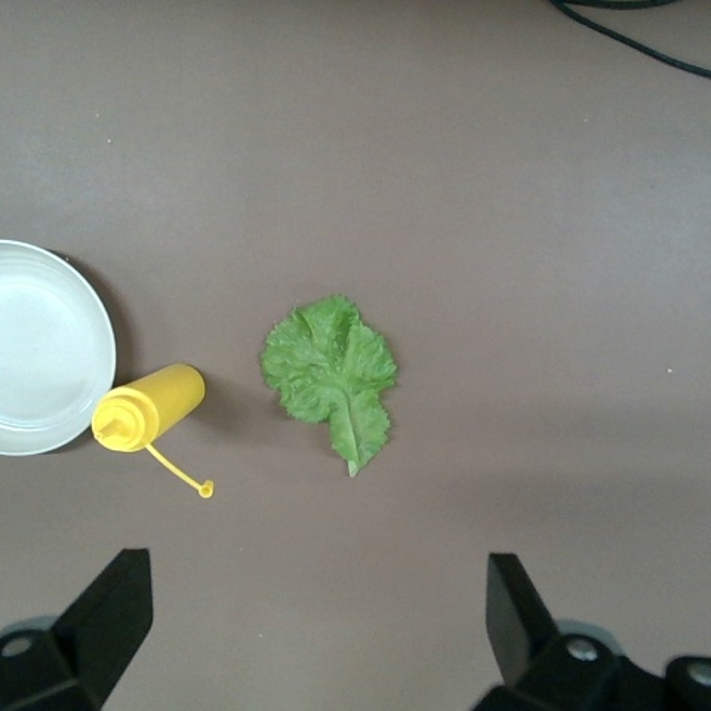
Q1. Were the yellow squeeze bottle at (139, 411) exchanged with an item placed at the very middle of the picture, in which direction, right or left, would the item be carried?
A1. Left

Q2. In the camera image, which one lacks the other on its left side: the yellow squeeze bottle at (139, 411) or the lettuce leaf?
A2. The yellow squeeze bottle

